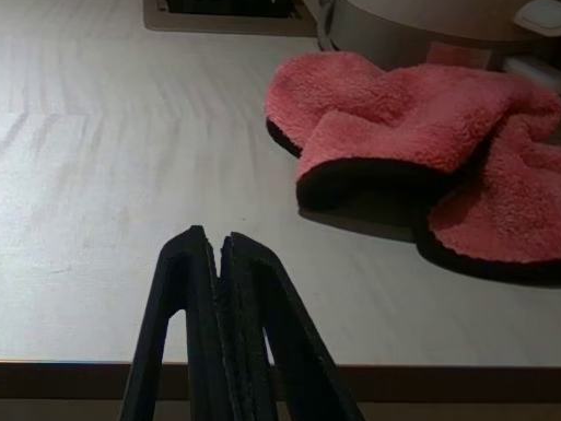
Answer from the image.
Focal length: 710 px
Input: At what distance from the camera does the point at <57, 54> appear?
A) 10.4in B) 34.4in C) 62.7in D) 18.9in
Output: D)
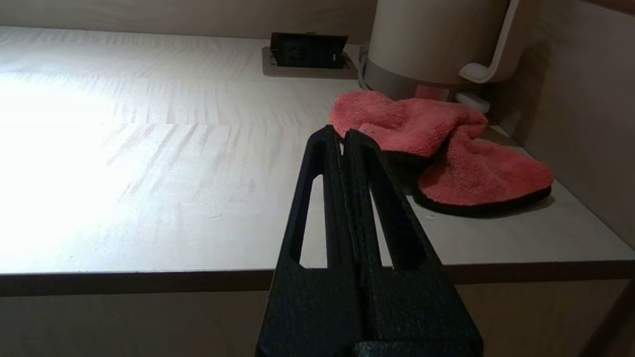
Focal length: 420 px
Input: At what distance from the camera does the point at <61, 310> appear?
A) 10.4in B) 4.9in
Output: A)
